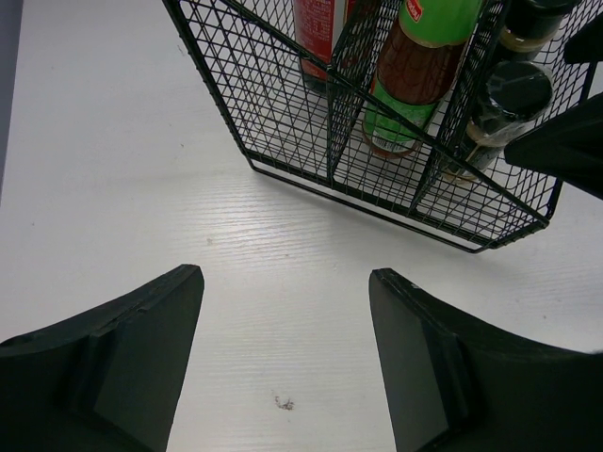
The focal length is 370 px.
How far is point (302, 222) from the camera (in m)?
0.35
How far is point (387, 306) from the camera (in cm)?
12.2
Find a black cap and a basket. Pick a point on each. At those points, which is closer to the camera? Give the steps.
Black cap: at (515, 94), depth ≈ 21.0 cm
Basket: at (275, 110), depth ≈ 37.1 cm
Depths: 21.0 < 37.1
Closer: black cap
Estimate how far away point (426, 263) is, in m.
0.33
